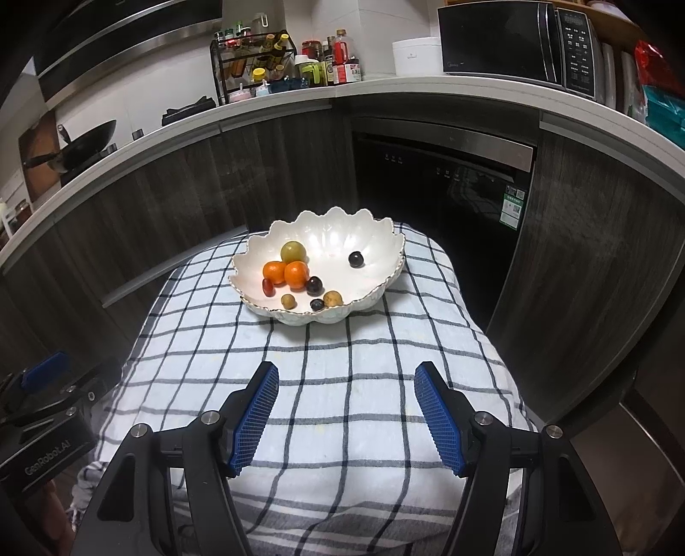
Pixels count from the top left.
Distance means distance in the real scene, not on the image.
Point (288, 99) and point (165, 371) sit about 30 inches from each other.
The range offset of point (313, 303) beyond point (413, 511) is 9 inches.
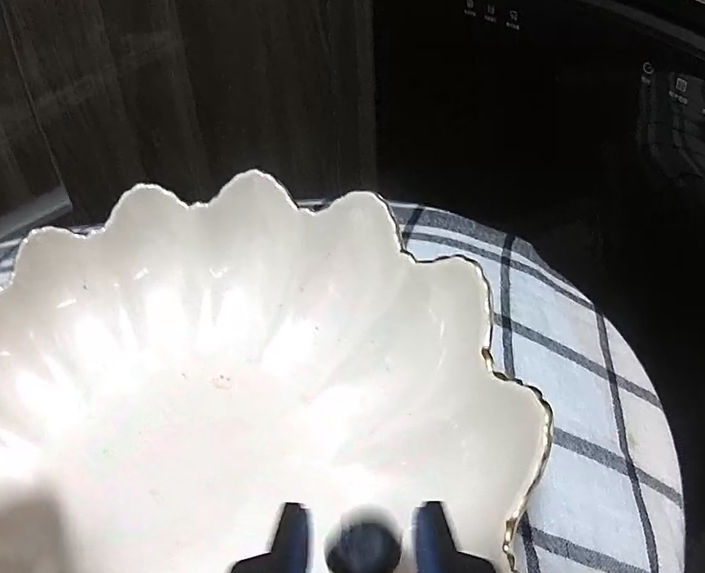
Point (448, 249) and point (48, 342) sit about 9 inches from each other.
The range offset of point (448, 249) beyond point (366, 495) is 5 inches.
